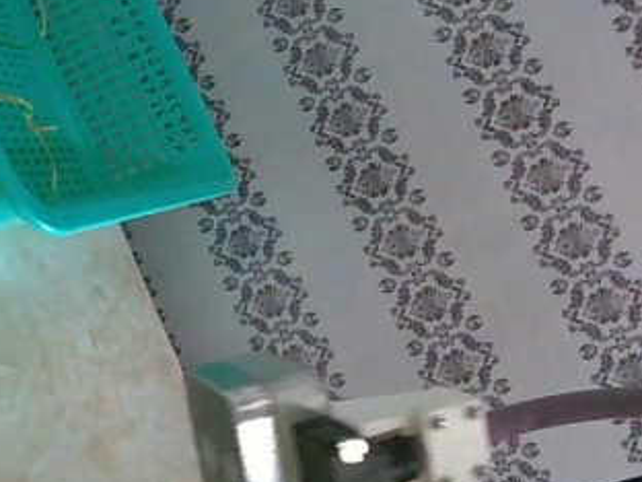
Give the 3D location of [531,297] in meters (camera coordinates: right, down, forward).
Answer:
(0.180, 0.048, 0.690)

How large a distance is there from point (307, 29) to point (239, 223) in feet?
0.607

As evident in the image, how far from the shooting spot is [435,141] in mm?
709

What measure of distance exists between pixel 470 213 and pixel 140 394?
31.5 centimetres

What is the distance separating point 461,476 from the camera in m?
0.176

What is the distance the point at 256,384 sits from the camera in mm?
177

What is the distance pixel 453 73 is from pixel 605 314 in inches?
9.53

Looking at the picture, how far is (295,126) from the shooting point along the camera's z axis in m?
0.738

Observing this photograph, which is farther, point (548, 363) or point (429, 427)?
point (548, 363)

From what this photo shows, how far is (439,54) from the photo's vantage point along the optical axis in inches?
27.89

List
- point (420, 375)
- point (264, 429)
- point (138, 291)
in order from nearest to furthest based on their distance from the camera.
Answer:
1. point (264, 429)
2. point (138, 291)
3. point (420, 375)

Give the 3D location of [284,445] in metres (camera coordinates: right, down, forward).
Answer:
(-0.008, 0.044, 0.172)

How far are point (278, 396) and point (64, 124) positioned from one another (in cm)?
53.9

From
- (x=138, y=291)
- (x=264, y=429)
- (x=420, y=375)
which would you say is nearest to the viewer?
(x=264, y=429)

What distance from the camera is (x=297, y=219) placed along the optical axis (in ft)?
2.417

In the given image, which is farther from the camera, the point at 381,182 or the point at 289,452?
the point at 381,182

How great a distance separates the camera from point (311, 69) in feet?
2.409

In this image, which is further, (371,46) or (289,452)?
(371,46)

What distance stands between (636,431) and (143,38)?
0.525m

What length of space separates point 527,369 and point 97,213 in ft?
1.380

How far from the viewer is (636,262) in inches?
26.42

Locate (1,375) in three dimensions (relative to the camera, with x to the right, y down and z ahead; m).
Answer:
(-0.180, 0.076, 0.452)

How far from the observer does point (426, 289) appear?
710mm
